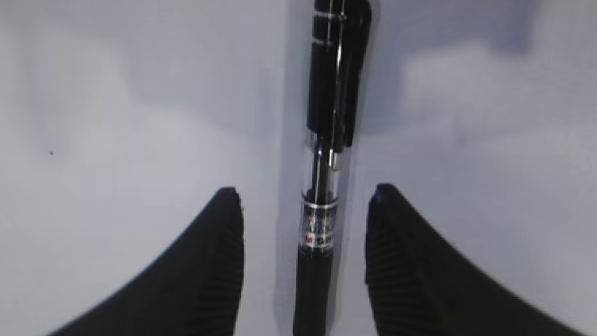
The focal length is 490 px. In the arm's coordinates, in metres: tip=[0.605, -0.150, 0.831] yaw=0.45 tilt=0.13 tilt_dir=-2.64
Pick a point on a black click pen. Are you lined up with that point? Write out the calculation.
Black click pen: at (342, 10)
Going straight down, the gripper lands at: (311, 144)
Gap right in the picture ≈ 0.007 m
Gap up in the picture ≈ 0.040 m
Picture right, in the arm's axes = (cos(yaw), sin(yaw)) = (cos(0.45), sin(0.45)) = (0.900, 0.435)
Picture up, in the arm's axes = (-sin(yaw), cos(yaw)) = (-0.435, 0.900)
Move = gap right × picture right + gap up × picture up = 0.007 × (0.900, 0.435) + 0.040 × (-0.435, 0.900) = (-0.011, 0.039) m
Target = tip + move = (0.605, -0.150) + (-0.011, 0.039) = (0.594, -0.111) m
Distance to move = √((-0.011)² + 0.039²) = 0.041 m
Lined up (within 0.02 m)? 0.041 ≥ 0.02, so no
